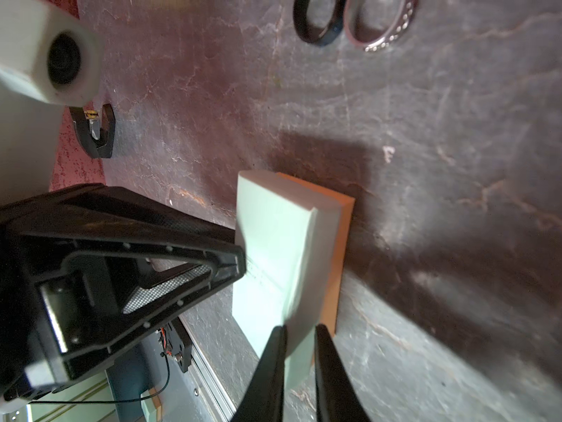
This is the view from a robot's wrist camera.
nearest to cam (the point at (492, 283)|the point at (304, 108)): The point at (492, 283)
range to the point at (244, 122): 6 inches
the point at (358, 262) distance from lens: 4 inches
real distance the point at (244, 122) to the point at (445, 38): 4 inches
